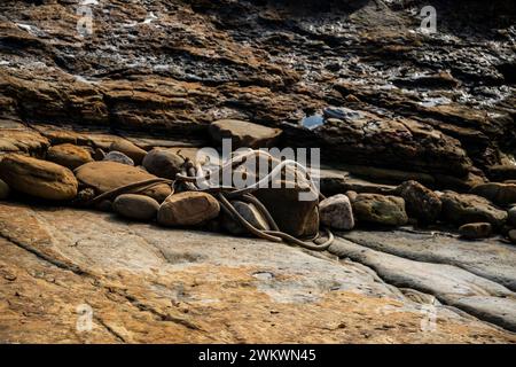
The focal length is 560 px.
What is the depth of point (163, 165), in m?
4.859
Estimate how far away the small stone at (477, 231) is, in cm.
494.9
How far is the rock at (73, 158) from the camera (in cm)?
463.3
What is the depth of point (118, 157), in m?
4.934
